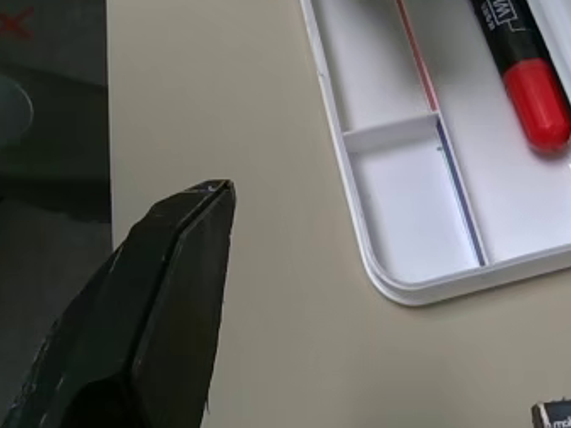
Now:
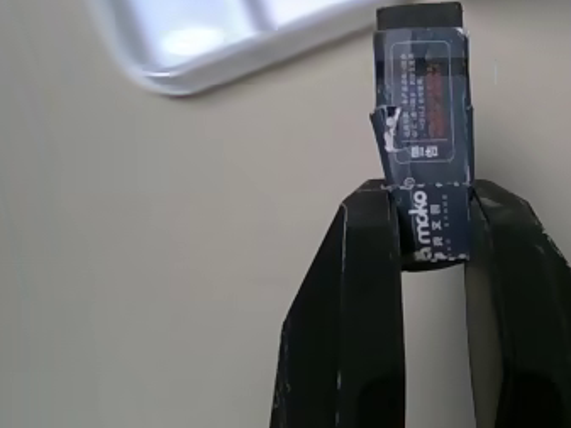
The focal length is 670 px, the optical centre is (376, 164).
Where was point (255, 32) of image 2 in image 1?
[480, 265]
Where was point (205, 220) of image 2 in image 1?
[422, 422]
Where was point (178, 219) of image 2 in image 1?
[398, 417]
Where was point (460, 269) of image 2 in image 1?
out of view
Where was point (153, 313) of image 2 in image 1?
out of view
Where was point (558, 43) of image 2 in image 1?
out of view
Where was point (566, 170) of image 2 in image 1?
out of view
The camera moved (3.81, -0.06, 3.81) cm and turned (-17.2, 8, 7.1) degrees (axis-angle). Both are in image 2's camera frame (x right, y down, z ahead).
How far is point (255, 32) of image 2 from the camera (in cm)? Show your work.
Match in image 1: (480, 265)
Lens distortion: small
Without the rotation = (480, 265) rotated by (17.2, -8, -7.1) degrees = (384, 55)
Disparity in x = 384 - 255 = 129 px
Pixels from centre = 384 - 376 = 8 px
Depth = (focal length * move right - pixels from centre * move ahead) / disparity = (670 * 3.81 - 8 * 3.81) / 129 = (2552.7 - 30.48) / 129 = 2522.22 / 129 = 19.6 cm
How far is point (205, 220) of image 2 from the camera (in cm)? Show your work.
Match in image 1: (422, 422)
Lens distortion: small
Without the rotation = (422, 422) rotated by (17.2, -8, -7.1) degrees = (345, 208)
Disparity in x = 345 - 205 = 140 px
Pixels from centre = 345 - 376 = -31 px
Depth = (focal length * move right - pixels from centre * move ahead) / disparity = (670 * 3.81 - (-31) * 3.81) / 140 = (2552.7 - (-118.11)) / 140 = 2670.81 / 140 = 19.1 cm
